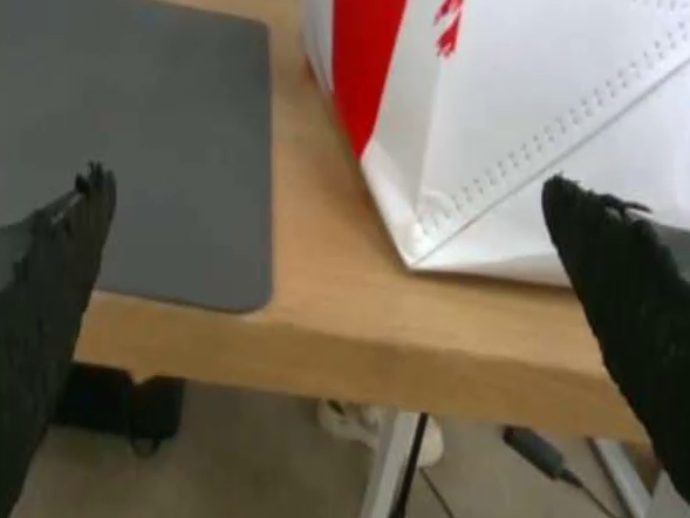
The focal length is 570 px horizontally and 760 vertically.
Please report the distance between the lens and the spot at (186, 136). Answer in centimeters. Roughly is fine.
Answer:
29 centimeters
How far from the camera would you say the spot at (676, 167) is (centimeters)? Roughly is fine.
Answer:
24 centimeters
What's the distance to the spot at (614, 58) from the camera position (centimeters)? Roughly is fine.
Answer:
22 centimeters
how far away is the spot at (667, 136) from the camera in this shot
Answer in centimeters. Roughly is fine.
Answer:
23 centimeters
